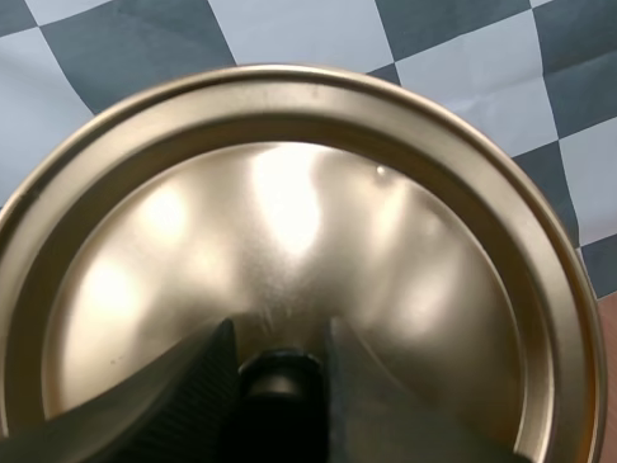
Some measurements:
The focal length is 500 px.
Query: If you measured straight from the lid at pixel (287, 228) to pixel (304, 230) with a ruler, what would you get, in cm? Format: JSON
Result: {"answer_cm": 0.5}
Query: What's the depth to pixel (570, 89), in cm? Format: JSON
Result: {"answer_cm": 53.8}
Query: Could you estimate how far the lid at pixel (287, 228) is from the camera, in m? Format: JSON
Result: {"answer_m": 0.147}
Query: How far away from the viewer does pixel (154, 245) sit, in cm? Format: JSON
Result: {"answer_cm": 15.0}
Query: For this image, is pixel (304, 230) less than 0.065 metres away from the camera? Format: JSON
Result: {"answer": false}
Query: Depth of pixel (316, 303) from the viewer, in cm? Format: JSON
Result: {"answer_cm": 14.5}
